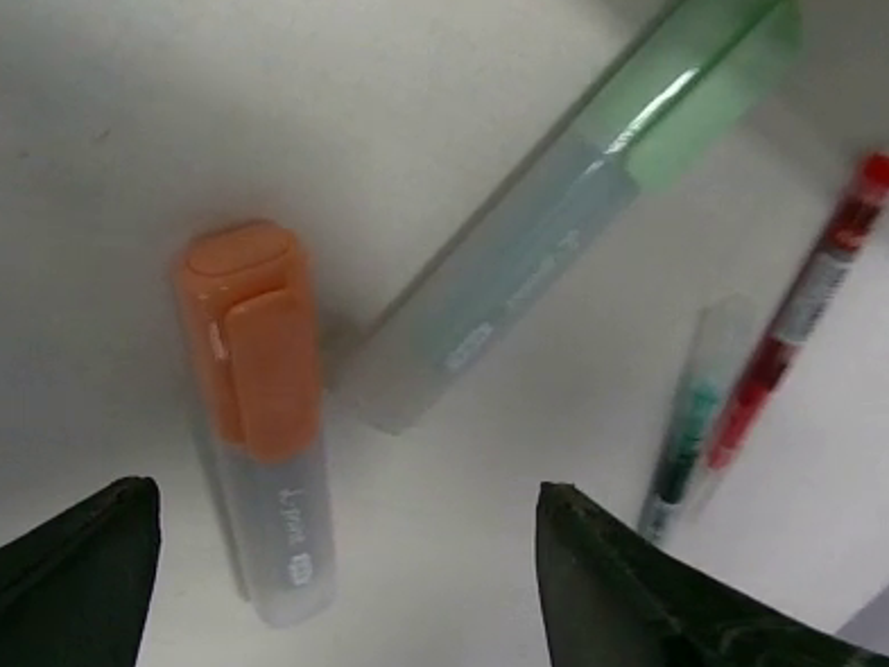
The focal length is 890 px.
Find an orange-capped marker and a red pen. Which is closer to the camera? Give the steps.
Orange-capped marker: pixel (243, 279), depth ≈ 14.9 cm
Red pen: pixel (826, 267), depth ≈ 25.0 cm
Compare the depths: 14.9 < 25.0
Closer to the camera: orange-capped marker
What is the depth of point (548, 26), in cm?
15.8
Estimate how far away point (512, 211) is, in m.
0.177
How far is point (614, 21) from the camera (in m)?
0.164
